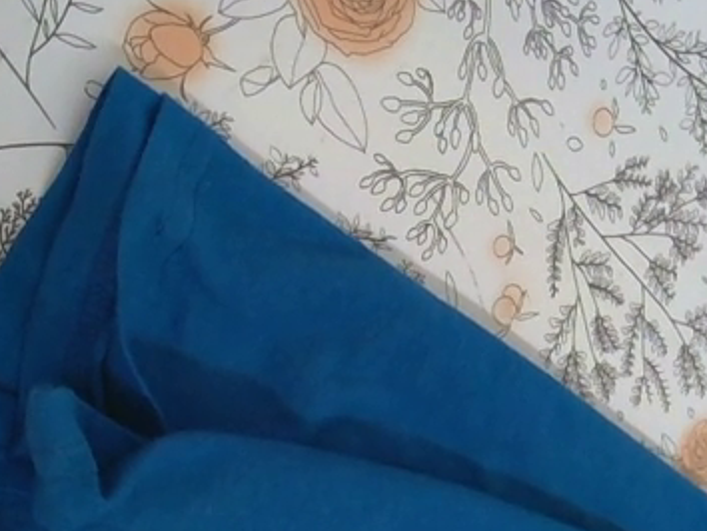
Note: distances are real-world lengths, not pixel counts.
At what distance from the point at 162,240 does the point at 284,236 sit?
0.107ft

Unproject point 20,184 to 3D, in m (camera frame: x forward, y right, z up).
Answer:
(0.180, -0.077, 0.019)

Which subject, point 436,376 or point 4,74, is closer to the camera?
point 4,74

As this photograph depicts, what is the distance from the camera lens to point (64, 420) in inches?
6.62

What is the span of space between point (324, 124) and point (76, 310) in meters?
0.082

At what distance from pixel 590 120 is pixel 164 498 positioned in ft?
0.580

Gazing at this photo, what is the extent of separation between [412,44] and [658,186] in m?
0.108

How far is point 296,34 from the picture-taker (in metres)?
0.210

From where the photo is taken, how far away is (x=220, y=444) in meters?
0.191

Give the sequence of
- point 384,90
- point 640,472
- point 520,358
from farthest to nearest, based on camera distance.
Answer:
point 640,472, point 520,358, point 384,90

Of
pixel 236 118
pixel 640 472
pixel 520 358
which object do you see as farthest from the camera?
pixel 640 472

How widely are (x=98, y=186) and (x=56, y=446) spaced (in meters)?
0.061

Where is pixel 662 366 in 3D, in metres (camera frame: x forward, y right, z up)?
(0.292, 0.113, -0.037)

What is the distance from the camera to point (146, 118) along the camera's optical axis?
188mm

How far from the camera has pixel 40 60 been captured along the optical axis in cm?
18.0

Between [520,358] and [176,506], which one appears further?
[520,358]

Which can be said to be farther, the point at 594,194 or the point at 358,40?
the point at 594,194

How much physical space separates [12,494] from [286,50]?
0.428ft

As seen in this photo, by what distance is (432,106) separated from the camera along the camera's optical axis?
23.3 cm

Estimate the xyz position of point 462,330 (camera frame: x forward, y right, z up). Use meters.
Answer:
(0.238, 0.032, -0.020)

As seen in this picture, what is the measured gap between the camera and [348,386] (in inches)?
8.74

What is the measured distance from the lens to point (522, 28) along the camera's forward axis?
245mm

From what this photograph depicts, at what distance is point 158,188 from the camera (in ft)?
0.621
